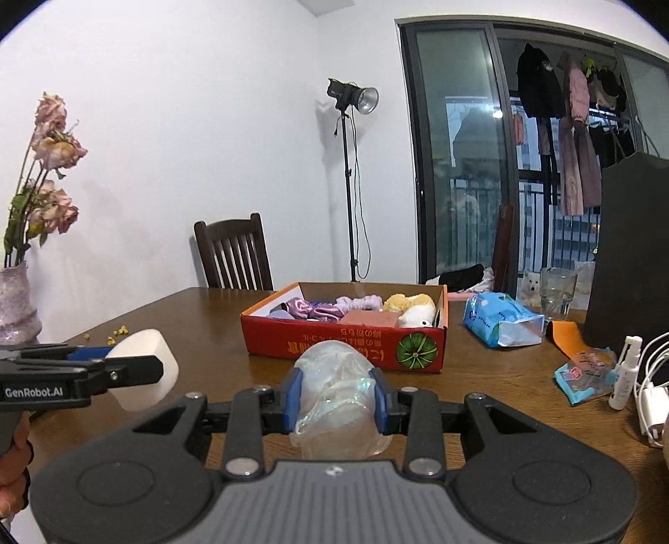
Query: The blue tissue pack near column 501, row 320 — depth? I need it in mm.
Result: 465 mm.
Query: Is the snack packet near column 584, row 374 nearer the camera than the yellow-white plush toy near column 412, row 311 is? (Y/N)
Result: Y.
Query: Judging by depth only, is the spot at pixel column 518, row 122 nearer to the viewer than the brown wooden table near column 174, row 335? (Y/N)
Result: N.
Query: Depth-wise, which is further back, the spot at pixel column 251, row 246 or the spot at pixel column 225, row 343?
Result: The spot at pixel column 251, row 246.
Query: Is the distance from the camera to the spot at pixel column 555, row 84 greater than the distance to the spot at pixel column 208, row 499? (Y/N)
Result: Y.
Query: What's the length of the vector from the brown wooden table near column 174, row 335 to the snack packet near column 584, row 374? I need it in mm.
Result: 756 mm.
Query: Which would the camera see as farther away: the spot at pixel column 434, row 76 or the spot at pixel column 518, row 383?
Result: The spot at pixel column 434, row 76.
